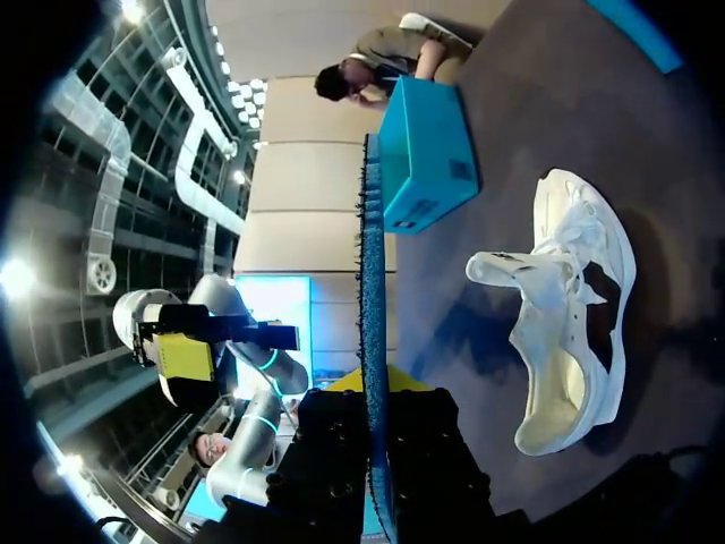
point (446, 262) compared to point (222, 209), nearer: point (446, 262)
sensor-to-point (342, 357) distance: 7 ft
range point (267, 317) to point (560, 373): 6 ft
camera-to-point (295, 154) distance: 7 ft
